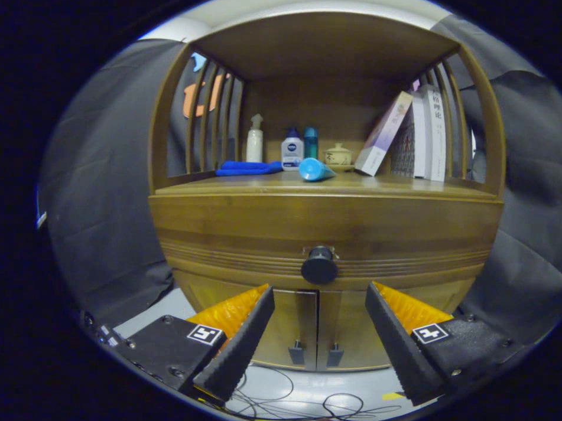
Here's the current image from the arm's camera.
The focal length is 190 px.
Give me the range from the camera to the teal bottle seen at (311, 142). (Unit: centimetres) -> 47.7 centimetres
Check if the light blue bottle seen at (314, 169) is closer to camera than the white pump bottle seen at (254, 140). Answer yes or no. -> yes
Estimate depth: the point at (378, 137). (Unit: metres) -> 0.306 metres
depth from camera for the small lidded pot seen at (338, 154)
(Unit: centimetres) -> 42.4 centimetres
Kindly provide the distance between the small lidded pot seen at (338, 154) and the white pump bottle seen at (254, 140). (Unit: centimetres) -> 23.8 centimetres
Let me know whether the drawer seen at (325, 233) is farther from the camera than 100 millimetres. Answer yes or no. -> yes
